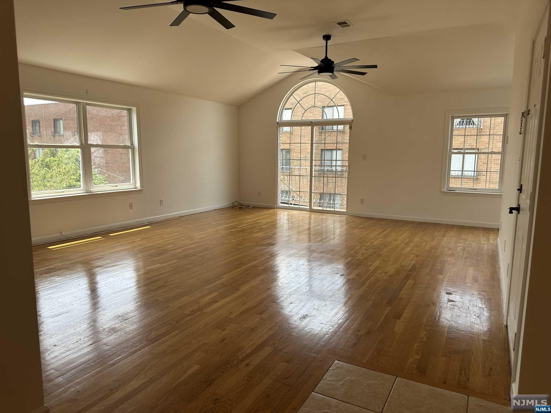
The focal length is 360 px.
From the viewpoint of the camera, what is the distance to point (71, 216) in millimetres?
5750

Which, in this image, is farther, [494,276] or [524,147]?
[494,276]

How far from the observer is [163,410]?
1899mm

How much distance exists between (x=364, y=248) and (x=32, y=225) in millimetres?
4820

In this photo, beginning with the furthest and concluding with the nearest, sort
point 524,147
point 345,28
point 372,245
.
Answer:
point 372,245
point 345,28
point 524,147

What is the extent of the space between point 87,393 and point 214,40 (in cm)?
549

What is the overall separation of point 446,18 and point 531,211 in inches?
122

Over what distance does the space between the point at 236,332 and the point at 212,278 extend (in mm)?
1256

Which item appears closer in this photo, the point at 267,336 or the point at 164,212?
the point at 267,336

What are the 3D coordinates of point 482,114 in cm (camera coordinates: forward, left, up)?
(678, -387, 171)

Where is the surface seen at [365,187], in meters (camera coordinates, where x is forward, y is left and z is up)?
(7.93, -1.97, 0.42)

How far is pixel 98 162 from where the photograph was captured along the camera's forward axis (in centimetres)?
623

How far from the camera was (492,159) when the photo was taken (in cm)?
684

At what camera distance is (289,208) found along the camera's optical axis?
353 inches

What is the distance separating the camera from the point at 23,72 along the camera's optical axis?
5.00m

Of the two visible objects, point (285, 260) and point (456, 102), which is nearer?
point (285, 260)

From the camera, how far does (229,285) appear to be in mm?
3752

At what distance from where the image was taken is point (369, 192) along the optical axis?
7895 mm

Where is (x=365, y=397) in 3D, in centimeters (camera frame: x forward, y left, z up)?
(203, -50, -107)

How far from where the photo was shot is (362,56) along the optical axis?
6.12 meters

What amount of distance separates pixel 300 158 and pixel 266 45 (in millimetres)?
3742

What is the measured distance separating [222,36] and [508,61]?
4.56 meters

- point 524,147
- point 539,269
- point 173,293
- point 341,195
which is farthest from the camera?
point 341,195
